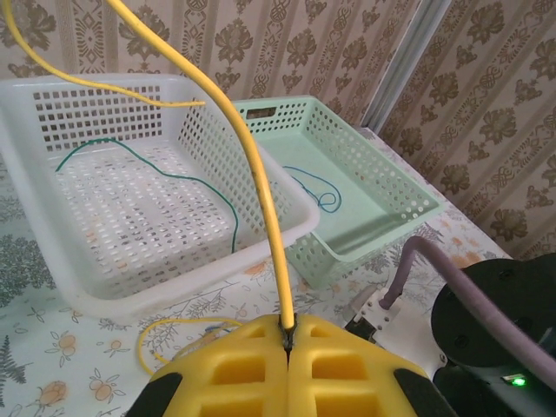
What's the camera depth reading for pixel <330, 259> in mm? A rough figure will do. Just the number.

389

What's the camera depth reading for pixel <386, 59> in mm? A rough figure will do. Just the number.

767

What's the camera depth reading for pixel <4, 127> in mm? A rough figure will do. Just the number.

341

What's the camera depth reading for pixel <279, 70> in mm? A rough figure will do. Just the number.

639

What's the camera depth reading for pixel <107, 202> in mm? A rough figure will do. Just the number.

438

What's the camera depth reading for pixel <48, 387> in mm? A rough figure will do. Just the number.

285

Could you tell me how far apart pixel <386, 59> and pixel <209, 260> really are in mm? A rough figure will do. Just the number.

626

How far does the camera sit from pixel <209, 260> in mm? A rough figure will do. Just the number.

420

